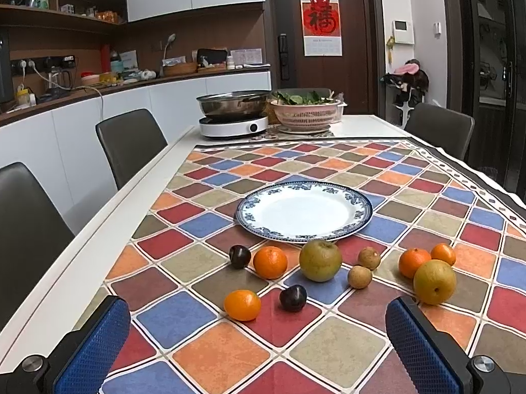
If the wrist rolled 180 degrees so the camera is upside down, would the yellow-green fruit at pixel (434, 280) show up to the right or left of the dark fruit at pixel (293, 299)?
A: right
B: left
B
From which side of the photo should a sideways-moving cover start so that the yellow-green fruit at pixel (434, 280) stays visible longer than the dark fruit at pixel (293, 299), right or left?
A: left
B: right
A
